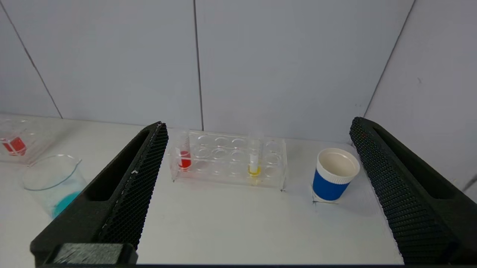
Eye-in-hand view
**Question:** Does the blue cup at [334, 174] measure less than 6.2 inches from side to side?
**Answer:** Yes

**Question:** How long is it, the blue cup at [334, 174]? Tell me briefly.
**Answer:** Roughly 4.2 inches at its longest.

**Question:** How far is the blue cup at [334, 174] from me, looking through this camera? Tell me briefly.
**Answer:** 16.8 inches from the camera.

